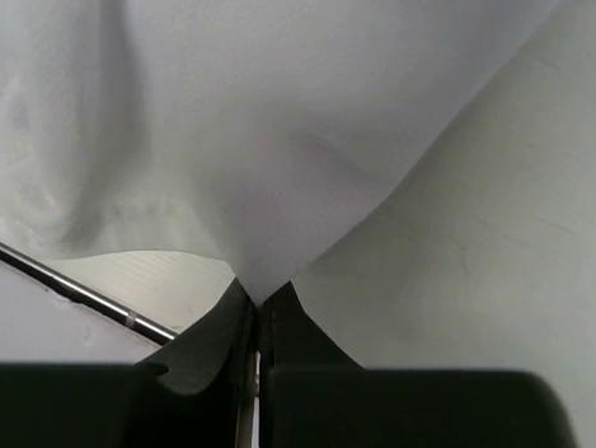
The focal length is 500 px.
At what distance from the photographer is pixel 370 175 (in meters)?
0.11

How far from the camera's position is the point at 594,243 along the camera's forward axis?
0.11m

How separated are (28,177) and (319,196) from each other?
95 mm

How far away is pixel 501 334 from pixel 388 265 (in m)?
0.04

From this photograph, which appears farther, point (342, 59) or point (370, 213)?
point (370, 213)

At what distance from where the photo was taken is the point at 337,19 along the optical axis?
0.09 m

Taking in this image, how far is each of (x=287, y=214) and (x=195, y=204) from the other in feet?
0.09

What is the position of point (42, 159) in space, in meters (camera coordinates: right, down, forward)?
(-0.074, -0.019, 0.142)

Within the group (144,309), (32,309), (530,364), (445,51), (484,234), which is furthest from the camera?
(32,309)

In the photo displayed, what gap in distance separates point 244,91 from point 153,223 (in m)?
0.07

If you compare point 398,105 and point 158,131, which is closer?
point 398,105

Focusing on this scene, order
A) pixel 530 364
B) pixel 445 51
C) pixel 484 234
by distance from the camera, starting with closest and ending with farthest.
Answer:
1. pixel 445 51
2. pixel 484 234
3. pixel 530 364

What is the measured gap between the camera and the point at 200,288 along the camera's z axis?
0.17 meters

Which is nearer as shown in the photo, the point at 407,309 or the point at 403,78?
the point at 403,78

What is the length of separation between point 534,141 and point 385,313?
0.235ft

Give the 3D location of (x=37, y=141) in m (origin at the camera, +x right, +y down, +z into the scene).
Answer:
(-0.073, -0.023, 0.138)

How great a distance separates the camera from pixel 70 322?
0.23 metres

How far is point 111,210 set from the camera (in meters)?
0.15

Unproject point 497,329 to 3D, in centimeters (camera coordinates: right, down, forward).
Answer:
(5.5, 2.9, 13.8)

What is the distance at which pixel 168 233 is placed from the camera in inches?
6.09

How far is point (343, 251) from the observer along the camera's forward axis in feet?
0.44

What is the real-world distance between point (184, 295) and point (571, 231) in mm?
127

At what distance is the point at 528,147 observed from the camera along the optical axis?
3.76 inches
